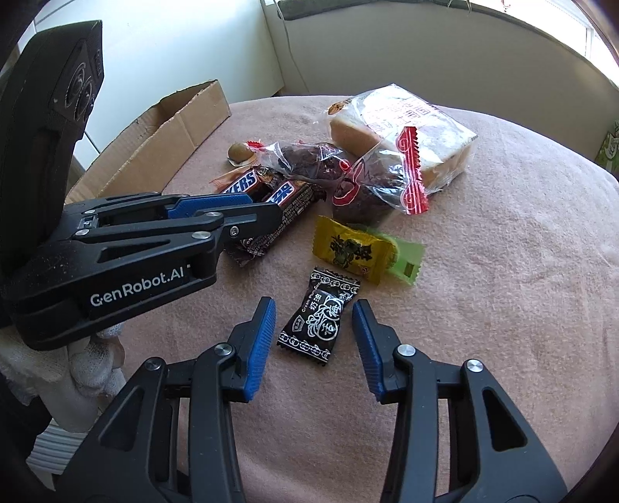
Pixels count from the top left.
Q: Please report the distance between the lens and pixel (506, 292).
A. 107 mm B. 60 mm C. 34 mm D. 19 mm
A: A
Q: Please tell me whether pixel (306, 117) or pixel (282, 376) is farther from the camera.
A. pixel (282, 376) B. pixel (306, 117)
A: B
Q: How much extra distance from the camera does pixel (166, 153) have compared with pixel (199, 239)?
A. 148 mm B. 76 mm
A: A
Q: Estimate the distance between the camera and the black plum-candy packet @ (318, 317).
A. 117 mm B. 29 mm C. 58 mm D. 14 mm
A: A
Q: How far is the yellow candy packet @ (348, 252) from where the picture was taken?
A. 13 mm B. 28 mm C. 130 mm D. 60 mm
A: C
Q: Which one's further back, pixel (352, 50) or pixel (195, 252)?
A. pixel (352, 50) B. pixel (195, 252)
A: A
